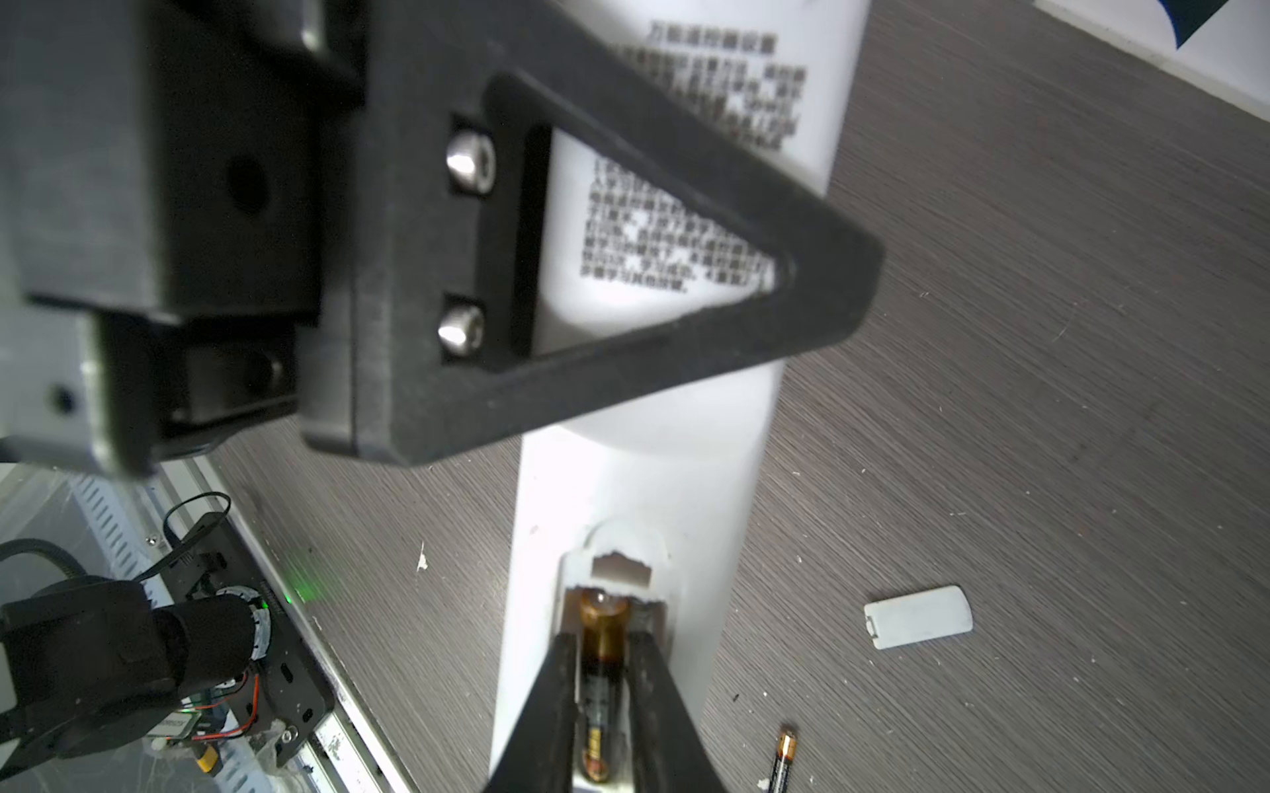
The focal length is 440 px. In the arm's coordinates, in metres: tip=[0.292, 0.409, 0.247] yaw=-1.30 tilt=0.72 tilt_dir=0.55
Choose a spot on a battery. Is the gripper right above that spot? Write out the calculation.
Battery: at (606, 612)
Where the gripper would land: (603, 655)
Offset right in the picture ≈ 0.002 m
Offset up in the picture ≈ 0.009 m
Picture right, in the arm's axes = (cos(yaw), sin(yaw)) = (cos(-1.30), sin(-1.30)) = (0.267, -0.964)
Picture up, in the arm's axes = (-sin(yaw), cos(yaw)) = (0.964, 0.267)
Move = offset right × picture right + offset up × picture up = 0.002 × (0.267, -0.964) + 0.009 × (0.964, 0.267) = (0.009, 0.000) m
Target = tip + move = (0.292, 0.409) + (0.009, 0.000) = (0.301, 0.409) m
Distance to move = √(0.009² + 0.000²) = 0.009 m
Lined up (within 0.02 m)? 0.009 < 0.02, so yes
